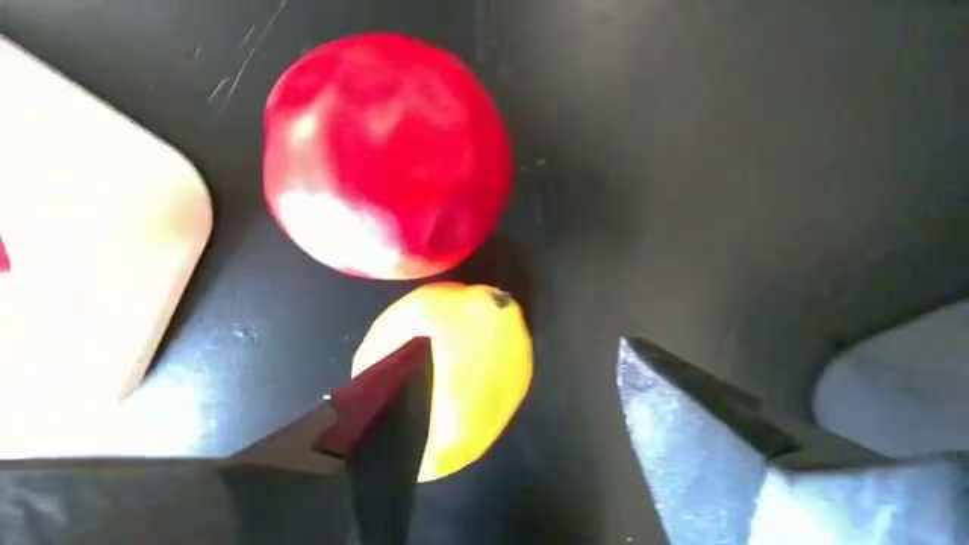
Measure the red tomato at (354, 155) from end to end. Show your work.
Physical span ~ 6.2 cm
Endpoints: (265, 155), (509, 155)
Apparent span = 509 - 265 = 244 px
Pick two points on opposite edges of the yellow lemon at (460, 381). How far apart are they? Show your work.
Physical span ~ 5.2 cm
Endpoints: (407, 293), (495, 437)
Apparent span = sqrt((495 - 407)**2 + (437 - 293)**2) = 169 px
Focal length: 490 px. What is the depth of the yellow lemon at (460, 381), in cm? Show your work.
Distance = focal length * physical span / apparent span = 490 * 5.2 / 169 = 15.1 cm
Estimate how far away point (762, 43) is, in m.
0.148
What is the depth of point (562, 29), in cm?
15.3
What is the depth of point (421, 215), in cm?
11.7
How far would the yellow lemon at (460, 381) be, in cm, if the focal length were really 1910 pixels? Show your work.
Distance = focal length * physical span / apparent span = 1910 * 5.2 / 169 = 58.8 cm
